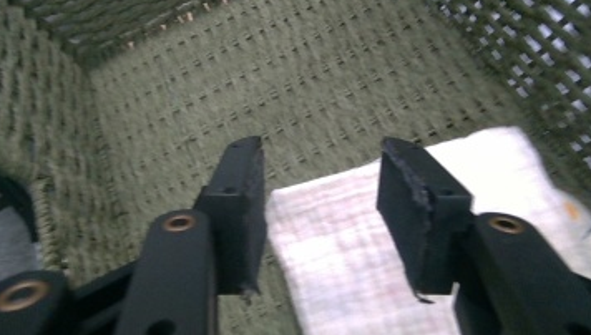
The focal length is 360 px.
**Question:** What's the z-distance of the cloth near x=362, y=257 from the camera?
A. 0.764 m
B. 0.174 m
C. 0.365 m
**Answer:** B

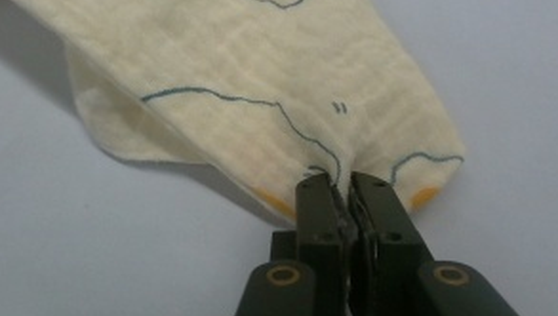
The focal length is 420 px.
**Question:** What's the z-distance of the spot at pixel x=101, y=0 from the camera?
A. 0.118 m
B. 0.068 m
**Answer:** A

